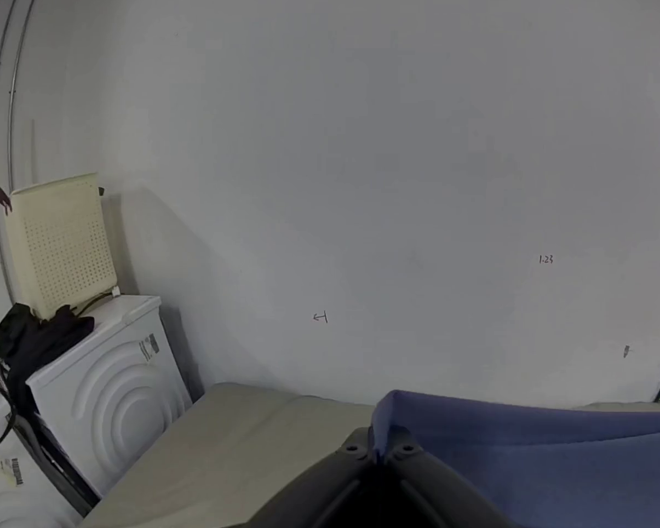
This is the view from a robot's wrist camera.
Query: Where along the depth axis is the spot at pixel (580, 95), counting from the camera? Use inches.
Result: I'd say 21.1 inches.
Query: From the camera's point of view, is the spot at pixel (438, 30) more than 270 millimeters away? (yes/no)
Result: Yes
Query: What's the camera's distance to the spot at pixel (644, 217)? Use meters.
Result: Around 0.536 meters.
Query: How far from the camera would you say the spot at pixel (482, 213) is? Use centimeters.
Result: 71.6 centimeters, roughly.
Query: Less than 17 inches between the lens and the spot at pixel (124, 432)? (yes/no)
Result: No
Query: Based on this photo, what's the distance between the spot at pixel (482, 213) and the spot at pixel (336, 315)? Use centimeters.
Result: About 51.3 centimeters, straight-line.
